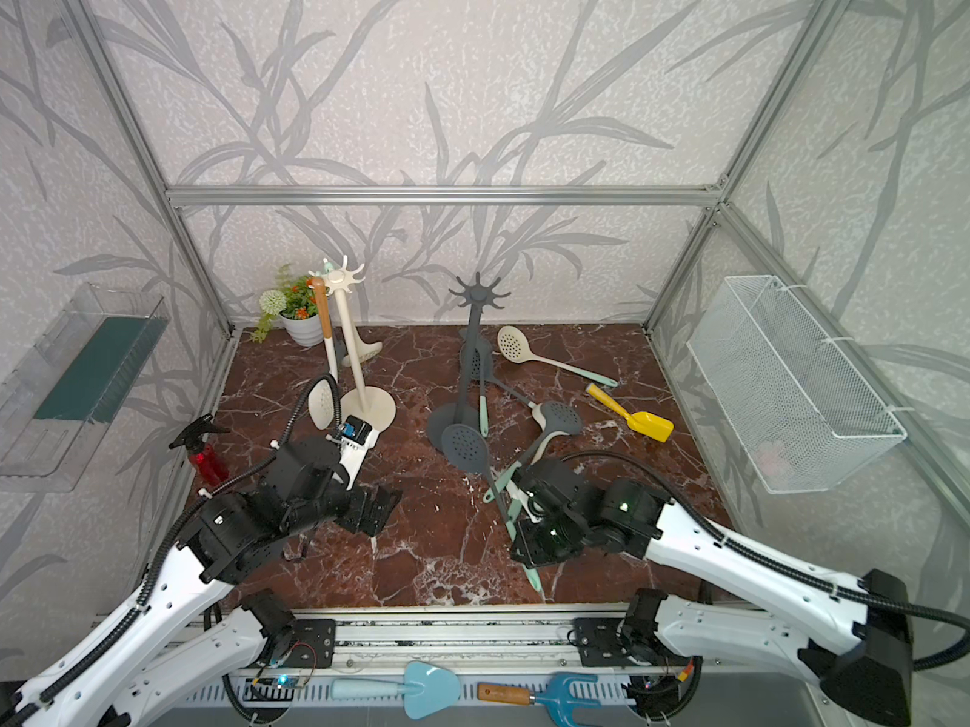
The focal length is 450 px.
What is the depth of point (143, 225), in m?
0.917
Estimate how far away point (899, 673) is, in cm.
37.4
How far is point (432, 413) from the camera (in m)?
1.049
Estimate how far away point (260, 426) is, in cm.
103.3
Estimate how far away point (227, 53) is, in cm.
77.5
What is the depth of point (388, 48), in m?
0.773
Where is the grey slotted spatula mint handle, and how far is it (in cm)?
(479, 349), 111.4 cm
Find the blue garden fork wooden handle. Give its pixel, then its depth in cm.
(562, 685), 69.8 cm
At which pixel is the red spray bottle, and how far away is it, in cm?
(205, 463), 88.3 cm
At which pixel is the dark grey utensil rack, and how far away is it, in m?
(478, 294), 0.720 m
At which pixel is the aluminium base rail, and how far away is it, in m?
(463, 641), 0.764 m
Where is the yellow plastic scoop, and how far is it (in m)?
(648, 425), 1.013 m
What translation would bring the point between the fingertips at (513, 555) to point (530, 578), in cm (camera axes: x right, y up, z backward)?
1.7, -1.8, 4.1
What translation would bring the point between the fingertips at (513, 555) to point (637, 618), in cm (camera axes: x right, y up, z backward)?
16.8, -6.2, 7.4
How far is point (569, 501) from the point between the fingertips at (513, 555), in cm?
21.9
